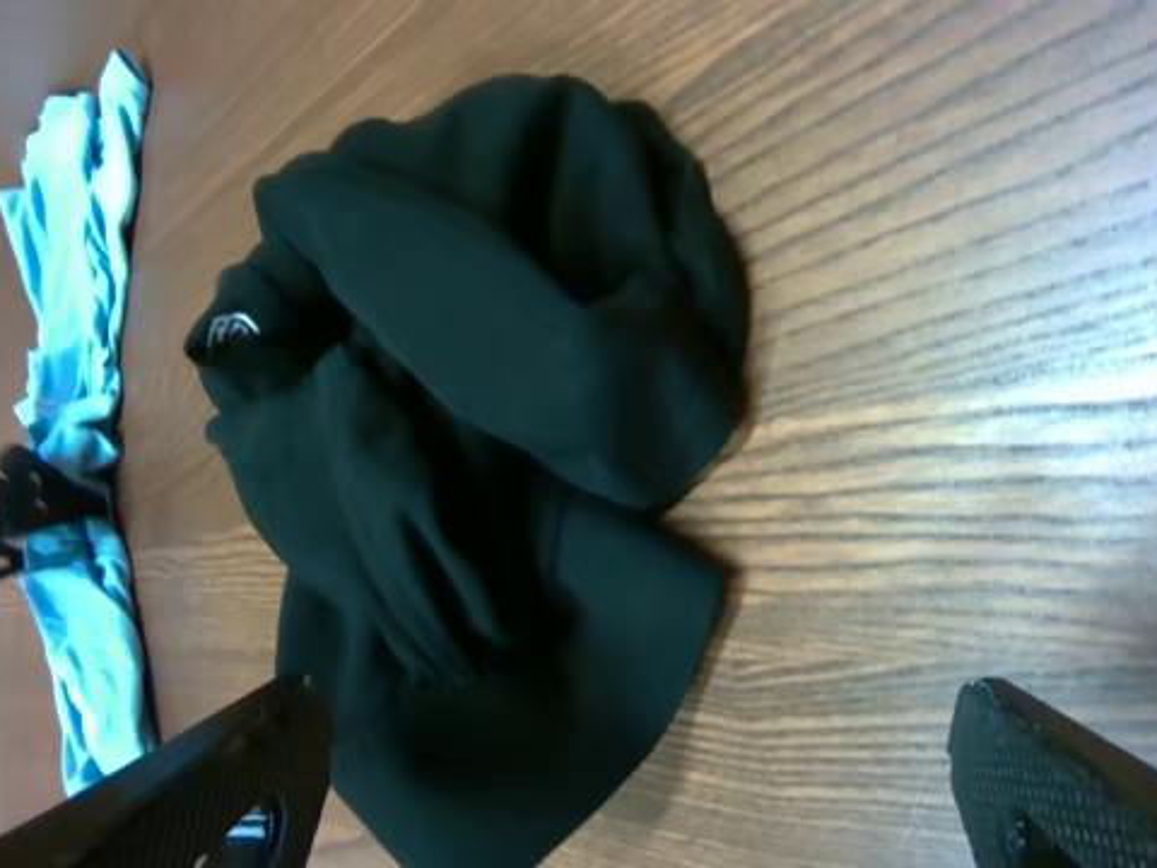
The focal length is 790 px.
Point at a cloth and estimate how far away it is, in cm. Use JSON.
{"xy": [466, 341], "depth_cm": 22.0}
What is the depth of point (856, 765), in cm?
22.6
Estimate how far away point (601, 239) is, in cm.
24.4
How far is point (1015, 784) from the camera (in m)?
0.08
